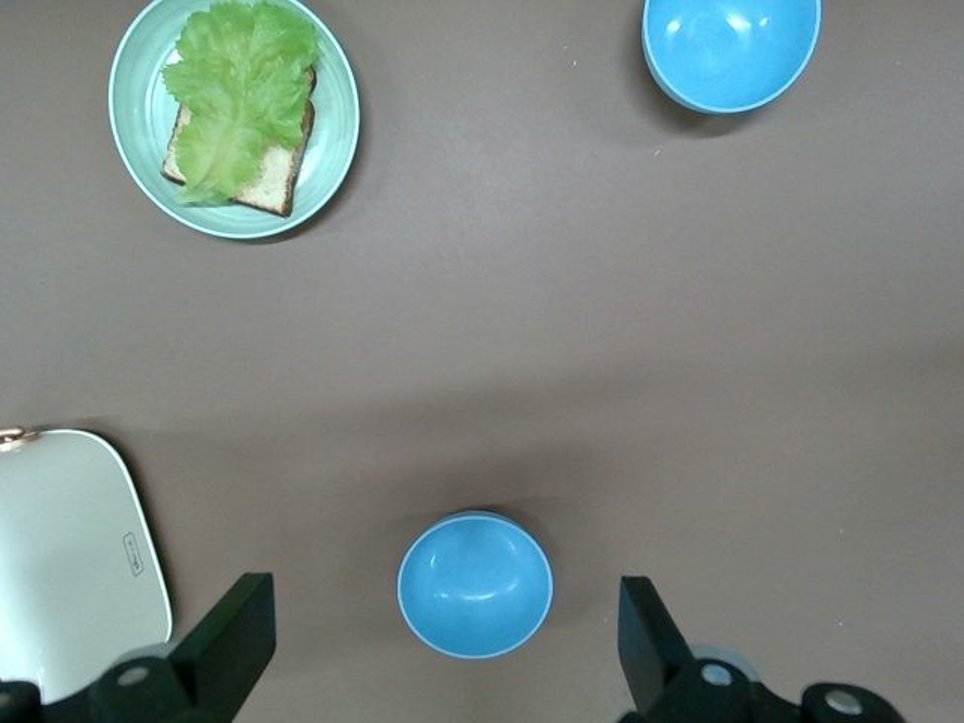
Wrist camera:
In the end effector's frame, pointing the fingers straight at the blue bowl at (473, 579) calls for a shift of 0.1in to the left and 6.6in down.
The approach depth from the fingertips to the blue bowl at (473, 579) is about 14.4in.
